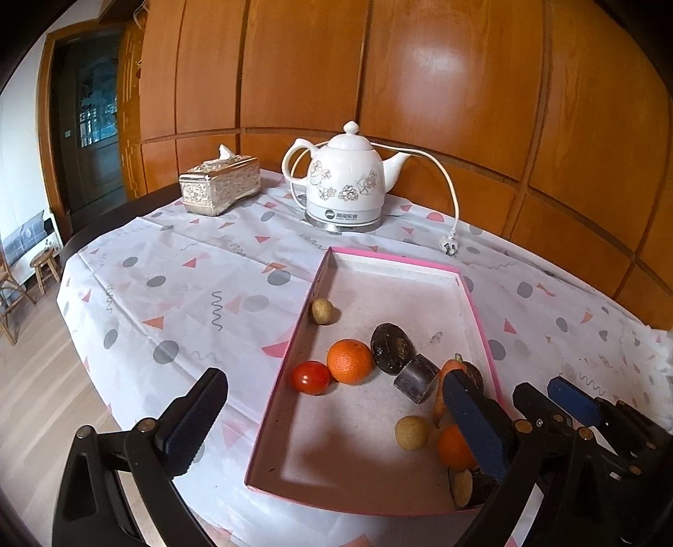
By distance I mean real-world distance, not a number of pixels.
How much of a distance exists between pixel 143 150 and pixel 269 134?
848mm

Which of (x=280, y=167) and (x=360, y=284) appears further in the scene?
(x=280, y=167)

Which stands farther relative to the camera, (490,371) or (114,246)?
(114,246)

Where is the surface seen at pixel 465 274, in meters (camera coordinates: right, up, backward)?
(0.196, 0.028, -0.347)

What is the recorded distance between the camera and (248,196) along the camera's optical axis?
0.554m

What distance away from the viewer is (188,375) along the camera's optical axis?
19.8 cm

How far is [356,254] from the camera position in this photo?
340mm

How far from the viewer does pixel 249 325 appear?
0.854 feet

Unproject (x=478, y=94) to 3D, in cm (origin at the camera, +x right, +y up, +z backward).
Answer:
(27.9, 38.5, -32.9)

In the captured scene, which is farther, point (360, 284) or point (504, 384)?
point (360, 284)

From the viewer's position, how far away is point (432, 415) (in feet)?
0.624

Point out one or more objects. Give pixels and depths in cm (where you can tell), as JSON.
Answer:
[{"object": "red tomato", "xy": [310, 377], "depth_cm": 19.1}, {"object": "silver tissue box", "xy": [219, 184], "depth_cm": 45.4}, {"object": "carrot", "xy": [447, 367]}, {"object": "white electric kettle", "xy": [343, 184], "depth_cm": 39.5}, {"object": "pink-rimmed tray", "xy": [324, 269]}]

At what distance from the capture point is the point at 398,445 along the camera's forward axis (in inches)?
6.67

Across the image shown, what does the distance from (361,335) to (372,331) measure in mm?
13

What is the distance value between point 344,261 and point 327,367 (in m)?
0.177

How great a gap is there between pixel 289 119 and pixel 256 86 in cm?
15.8

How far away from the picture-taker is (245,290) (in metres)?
0.304

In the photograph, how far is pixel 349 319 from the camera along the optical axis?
27.4 cm
